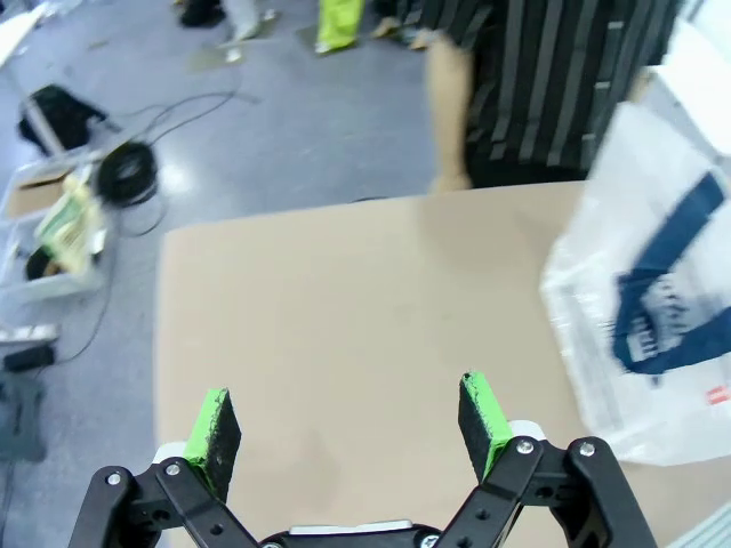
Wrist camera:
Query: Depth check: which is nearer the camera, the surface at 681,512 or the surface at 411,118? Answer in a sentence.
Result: Of the surface at 681,512 and the surface at 411,118, the camera is closer to the surface at 681,512.
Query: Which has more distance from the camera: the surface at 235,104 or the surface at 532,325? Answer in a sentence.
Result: Seen from the camera, of the surface at 532,325 and the surface at 235,104 the further one is the surface at 235,104.
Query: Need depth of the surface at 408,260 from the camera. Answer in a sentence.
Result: From the viewpoint of this photo, the surface at 408,260 is 0.54 metres away.
